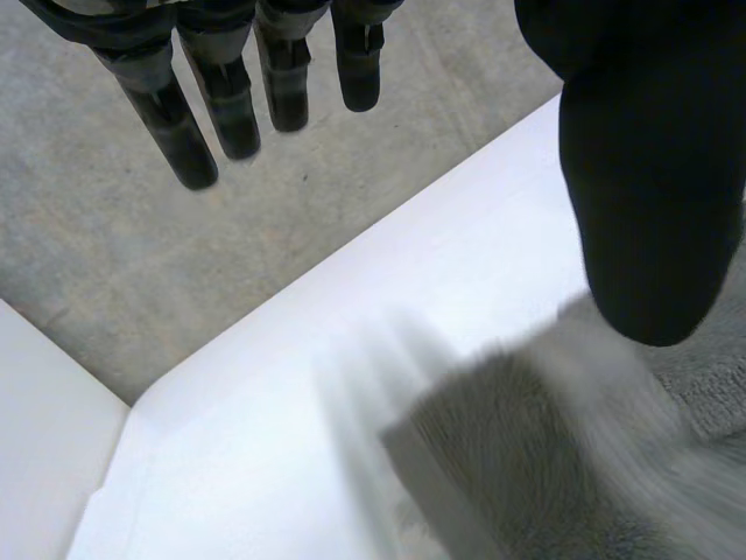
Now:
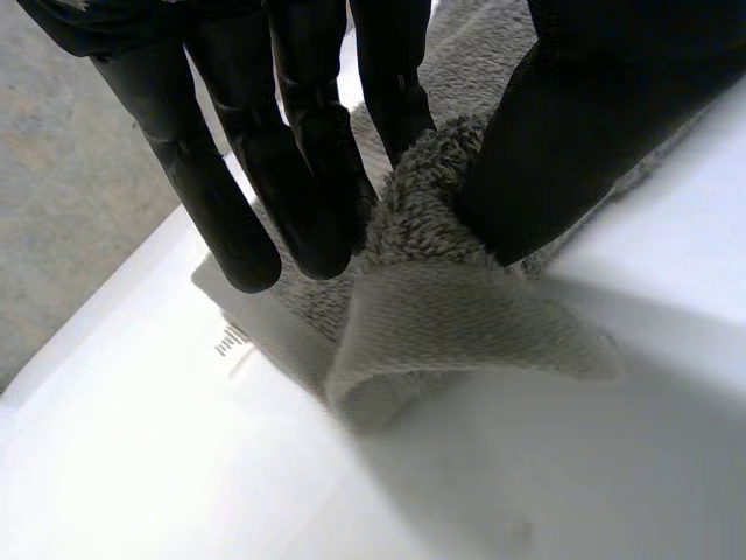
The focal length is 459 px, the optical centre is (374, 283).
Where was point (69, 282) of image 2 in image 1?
[212, 312]
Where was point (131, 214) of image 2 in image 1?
[281, 258]
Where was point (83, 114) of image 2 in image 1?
[263, 163]
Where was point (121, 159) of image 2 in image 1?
[286, 207]
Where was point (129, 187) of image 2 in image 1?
[286, 234]
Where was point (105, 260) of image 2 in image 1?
[248, 297]
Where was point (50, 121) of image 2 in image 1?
[234, 166]
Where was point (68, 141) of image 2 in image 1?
[244, 185]
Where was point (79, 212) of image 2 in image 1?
[237, 250]
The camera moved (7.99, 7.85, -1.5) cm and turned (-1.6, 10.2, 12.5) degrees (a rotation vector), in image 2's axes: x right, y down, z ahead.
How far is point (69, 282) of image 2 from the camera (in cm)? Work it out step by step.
Same point in image 1: (212, 312)
Lens distortion: small
With the camera's turn undone = (212, 312) rotated by (1.6, -10.2, -12.5) degrees = (124, 348)
Disparity in y = 348 - 282 = 66 px
Pixels from centre = 348 - 283 = 65 px
Depth = (focal length · move down - pixels from centre · move ahead) / disparity = (459 · 7.85 - 65 · (-1.5)) / 66 = (3603.15 - (-97.5)) / 66 = 3700.65 / 66 = 56.1 cm
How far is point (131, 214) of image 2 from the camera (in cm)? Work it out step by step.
Same point in image 1: (281, 258)
Lens distortion: small
With the camera's turn undone = (281, 258) rotated by (1.6, -10.2, -12.5) degrees = (187, 275)
Disparity in y = 275 - 214 = 61 px
Pixels from centre = 275 - 283 = -8 px
Depth = (focal length · move down - pixels from centre · move ahead) / disparity = (459 · 7.85 - (-8) · (-1.5)) / 61 = (3603.15 - 12) / 61 = 3591.15 / 61 = 58.9 cm
